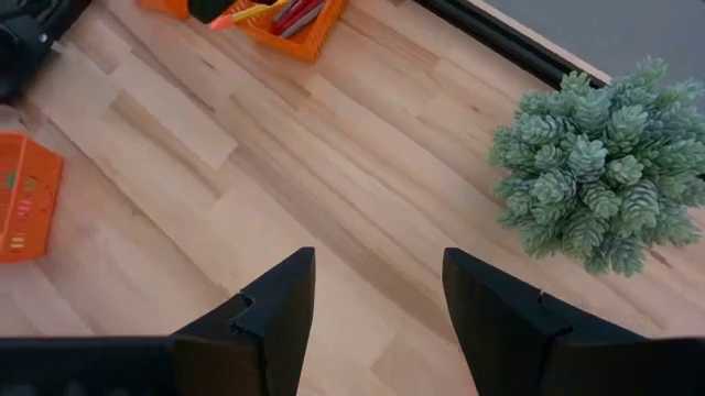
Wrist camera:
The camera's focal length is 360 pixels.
Aligning with the plant. Lateral correction? Vertical correction (millimeters)? -> right 140 millimetres / up 9 millimetres
